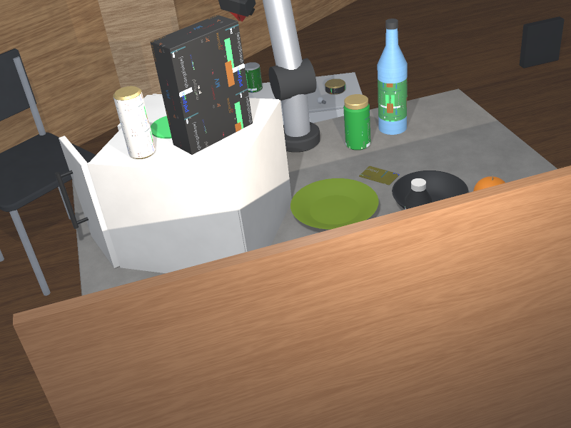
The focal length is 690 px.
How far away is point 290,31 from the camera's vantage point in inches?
66.62

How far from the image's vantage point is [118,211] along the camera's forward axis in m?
1.399

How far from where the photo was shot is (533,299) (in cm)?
111.5

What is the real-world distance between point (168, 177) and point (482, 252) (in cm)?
60.1

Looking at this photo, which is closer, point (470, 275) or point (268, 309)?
point (268, 309)

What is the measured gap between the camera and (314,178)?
5.610 feet

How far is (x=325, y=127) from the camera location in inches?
75.39

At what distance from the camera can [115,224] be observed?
1.423 m

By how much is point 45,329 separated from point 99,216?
57.6cm

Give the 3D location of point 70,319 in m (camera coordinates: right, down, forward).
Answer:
(-0.271, 0.133, 0.866)

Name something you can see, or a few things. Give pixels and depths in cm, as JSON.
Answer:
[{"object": "box", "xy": [203, 83], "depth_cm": 128.2}, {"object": "bottle", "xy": [392, 84], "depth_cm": 175.9}, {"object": "can", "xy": [134, 122], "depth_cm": 128.8}, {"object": "plate", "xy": [334, 203], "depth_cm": 160.8}]

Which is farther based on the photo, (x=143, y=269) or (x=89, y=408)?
(x=143, y=269)

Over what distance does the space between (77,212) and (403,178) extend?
0.796 metres

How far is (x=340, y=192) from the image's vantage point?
1637mm

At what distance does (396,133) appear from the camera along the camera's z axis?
184.3 cm

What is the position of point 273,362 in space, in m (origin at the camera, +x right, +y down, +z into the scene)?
(-0.018, 0.220, 1.018)

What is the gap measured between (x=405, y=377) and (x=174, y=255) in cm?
55.3

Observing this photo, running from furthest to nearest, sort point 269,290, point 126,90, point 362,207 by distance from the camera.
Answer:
point 362,207 → point 126,90 → point 269,290
